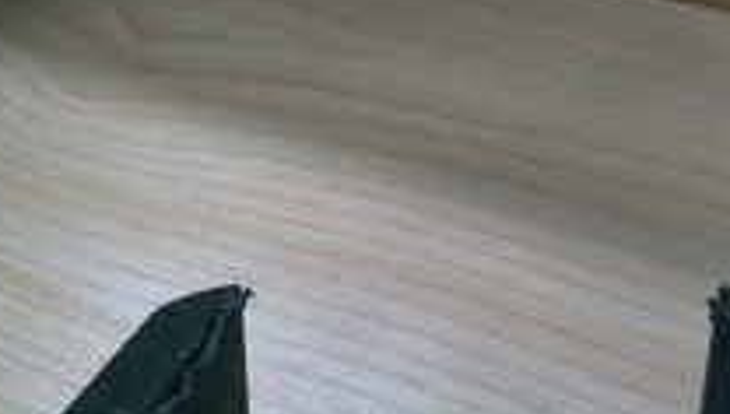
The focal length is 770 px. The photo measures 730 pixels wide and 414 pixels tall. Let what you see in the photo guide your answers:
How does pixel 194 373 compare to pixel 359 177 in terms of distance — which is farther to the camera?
pixel 359 177

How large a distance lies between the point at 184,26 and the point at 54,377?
104 millimetres

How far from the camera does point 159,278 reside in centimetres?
15.6

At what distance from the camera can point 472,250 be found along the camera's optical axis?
0.150 metres

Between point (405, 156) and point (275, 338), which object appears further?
point (405, 156)

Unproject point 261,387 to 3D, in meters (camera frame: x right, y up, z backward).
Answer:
(-0.018, -0.033, -0.136)

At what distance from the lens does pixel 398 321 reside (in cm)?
14.2

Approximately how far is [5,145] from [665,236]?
15.2cm

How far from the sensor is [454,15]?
199 mm

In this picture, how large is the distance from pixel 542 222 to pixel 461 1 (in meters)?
0.076

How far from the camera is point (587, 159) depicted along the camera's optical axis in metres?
0.161

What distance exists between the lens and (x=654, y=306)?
0.136 m

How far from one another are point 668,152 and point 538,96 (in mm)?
32

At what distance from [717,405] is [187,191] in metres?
0.119

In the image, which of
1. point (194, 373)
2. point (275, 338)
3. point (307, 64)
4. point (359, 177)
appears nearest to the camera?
point (194, 373)

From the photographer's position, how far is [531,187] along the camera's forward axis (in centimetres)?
15.9

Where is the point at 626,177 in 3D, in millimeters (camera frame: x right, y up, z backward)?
(54, 6, -157)

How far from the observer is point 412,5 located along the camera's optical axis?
20.4 cm

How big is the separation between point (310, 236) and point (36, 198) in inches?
2.57

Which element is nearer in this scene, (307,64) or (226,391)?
(226,391)

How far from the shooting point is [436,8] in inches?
7.95

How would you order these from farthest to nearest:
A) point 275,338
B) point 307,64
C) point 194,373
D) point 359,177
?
1. point 307,64
2. point 359,177
3. point 275,338
4. point 194,373

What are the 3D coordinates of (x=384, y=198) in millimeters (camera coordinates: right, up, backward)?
(4, 2, -162)
